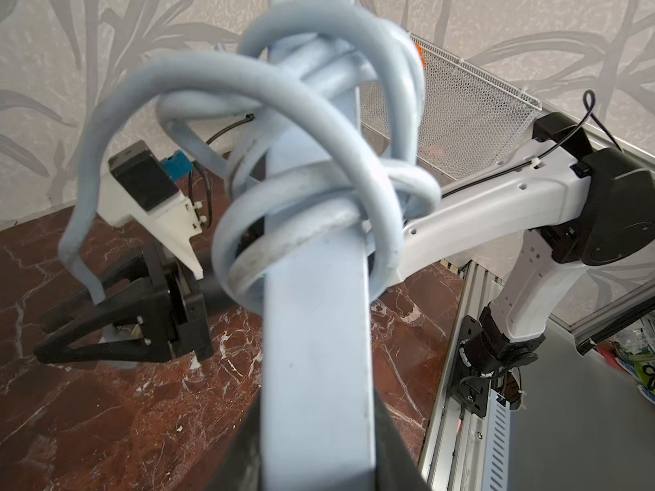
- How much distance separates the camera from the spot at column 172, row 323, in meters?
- 0.202 m
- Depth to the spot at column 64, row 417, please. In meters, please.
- 0.311 m
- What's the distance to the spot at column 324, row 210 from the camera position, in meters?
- 0.063 m
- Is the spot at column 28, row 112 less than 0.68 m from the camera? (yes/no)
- yes
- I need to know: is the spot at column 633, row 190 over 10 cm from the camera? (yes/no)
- yes
